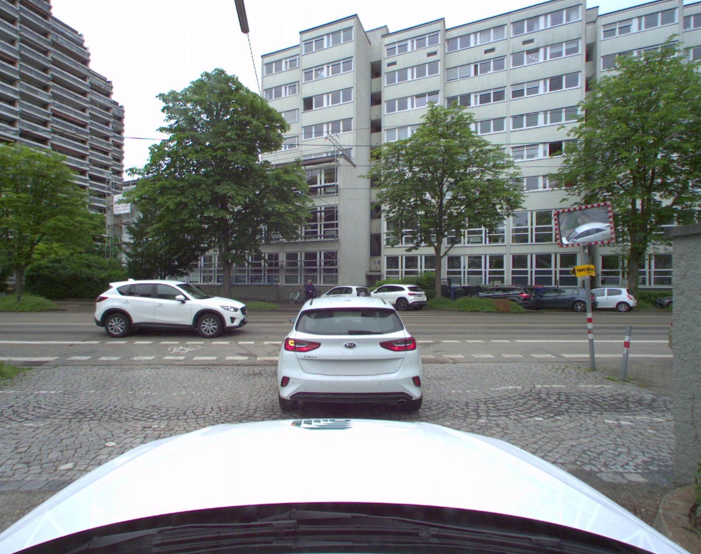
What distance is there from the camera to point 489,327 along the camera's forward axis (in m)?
13.9

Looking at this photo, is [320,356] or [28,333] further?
[28,333]

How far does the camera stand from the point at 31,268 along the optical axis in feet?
81.8

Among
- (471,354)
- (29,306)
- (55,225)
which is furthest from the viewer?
(55,225)

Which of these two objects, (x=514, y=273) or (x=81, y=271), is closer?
(x=81, y=271)

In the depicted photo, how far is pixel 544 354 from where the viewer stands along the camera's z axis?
8969mm

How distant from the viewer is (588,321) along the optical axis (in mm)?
7433

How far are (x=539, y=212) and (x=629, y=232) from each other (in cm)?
700

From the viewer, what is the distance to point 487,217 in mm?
21368

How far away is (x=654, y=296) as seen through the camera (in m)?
30.7

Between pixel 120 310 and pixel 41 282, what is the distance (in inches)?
852

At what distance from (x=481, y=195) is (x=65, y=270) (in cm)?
2963

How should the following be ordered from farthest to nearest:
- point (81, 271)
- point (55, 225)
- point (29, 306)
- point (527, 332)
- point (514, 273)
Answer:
1. point (514, 273)
2. point (81, 271)
3. point (55, 225)
4. point (29, 306)
5. point (527, 332)

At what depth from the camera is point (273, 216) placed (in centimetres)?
2270

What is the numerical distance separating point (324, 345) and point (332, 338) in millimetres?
131

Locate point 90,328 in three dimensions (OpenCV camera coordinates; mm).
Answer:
(-7601, 1476, 9936)

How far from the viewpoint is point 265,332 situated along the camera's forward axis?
37.3 feet

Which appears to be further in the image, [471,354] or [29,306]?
[29,306]

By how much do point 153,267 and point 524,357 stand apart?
2426cm

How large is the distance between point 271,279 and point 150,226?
1013 cm

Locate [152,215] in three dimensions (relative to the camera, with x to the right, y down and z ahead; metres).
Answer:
(-13.67, -4.17, 23.88)

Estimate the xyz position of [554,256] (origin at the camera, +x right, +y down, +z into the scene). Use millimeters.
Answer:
(17108, -1745, 32870)

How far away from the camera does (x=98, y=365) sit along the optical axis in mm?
7184
